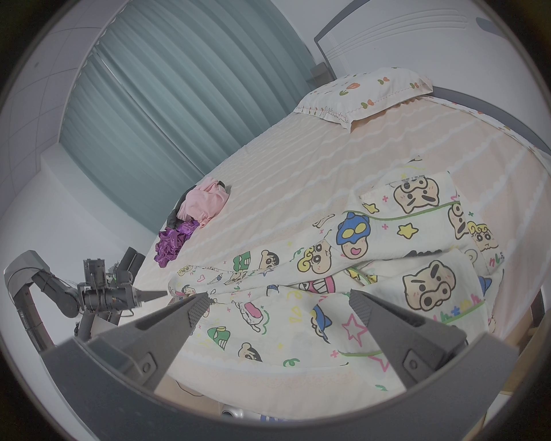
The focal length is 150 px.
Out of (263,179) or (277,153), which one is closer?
(263,179)

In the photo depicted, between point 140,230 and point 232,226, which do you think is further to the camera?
point 140,230

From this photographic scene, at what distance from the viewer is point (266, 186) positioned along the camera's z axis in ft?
1.399

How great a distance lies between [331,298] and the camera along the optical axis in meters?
0.128

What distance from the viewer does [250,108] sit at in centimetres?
121.3

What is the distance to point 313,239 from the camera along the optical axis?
21.9cm

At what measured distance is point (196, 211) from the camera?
495 millimetres

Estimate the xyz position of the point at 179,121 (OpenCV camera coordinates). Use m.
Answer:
(-0.985, -1.026, 1.185)

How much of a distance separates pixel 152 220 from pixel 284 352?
9.069 ft

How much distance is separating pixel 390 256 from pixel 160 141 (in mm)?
2032

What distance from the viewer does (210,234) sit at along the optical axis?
447 millimetres

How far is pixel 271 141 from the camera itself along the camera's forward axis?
75.3 cm

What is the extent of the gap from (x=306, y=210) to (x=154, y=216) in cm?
260.6

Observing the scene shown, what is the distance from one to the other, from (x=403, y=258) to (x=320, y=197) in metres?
0.177

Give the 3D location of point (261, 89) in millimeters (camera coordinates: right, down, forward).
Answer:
(-126, -1219, 1101)

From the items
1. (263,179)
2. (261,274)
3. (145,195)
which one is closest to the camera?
(261,274)

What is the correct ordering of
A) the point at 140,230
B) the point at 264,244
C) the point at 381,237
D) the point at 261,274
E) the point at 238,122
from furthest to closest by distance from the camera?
the point at 140,230 > the point at 238,122 > the point at 264,244 > the point at 261,274 > the point at 381,237

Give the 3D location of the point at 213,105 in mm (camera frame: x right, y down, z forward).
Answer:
(-600, -1113, 1147)

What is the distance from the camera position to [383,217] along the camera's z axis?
0.490ft

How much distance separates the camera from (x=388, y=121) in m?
0.297

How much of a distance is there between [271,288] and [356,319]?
0.343 feet

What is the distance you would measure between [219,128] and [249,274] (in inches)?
61.72
